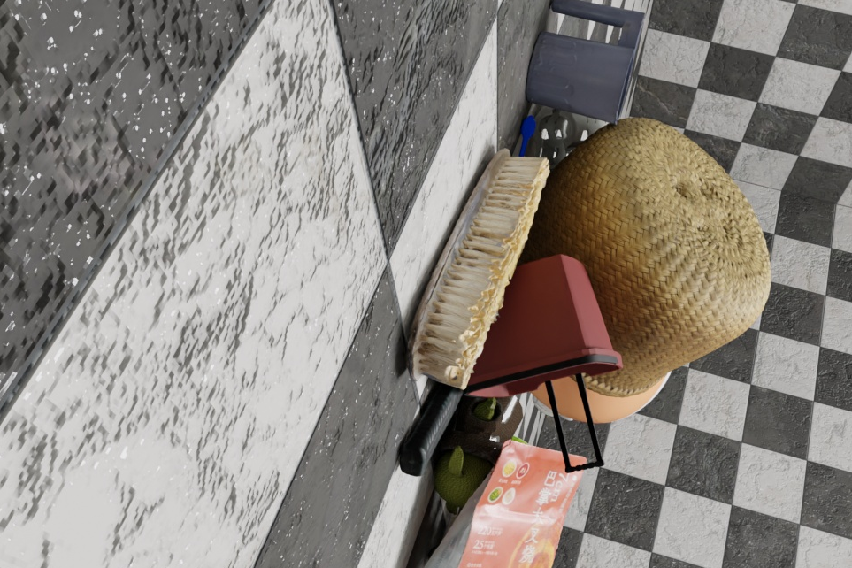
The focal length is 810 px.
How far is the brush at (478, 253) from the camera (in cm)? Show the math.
Edge pixels: (520, 156), (430, 379)
True size parallel to the image plane ≈ 21.4 cm
Size in pixels = √((520 - 430)² + (379 - 156)²) = 240 px
Distance from the camera = focal length × true size / size in pixels = 810 × 21.4 / 240 = 72.2 cm
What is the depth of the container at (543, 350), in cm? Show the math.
Edge pixels: (567, 256), (567, 473)
True size parallel to the image plane ≈ 21.4 cm
Size in pixels = 473 - 256 = 217 px
Distance from the camera = focal length × true size / size in pixels = 810 × 21.4 / 217 = 79.9 cm
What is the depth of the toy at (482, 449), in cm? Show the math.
Edge pixels: (517, 398), (445, 507)
True size parallel to the image plane ≈ 15.3 cm
Size in pixels = √((517 - 445)² + (507 - 398)²) = 131 px
Distance from the camera = focal length × true size / size in pixels = 810 × 15.3 / 131 = 94.6 cm
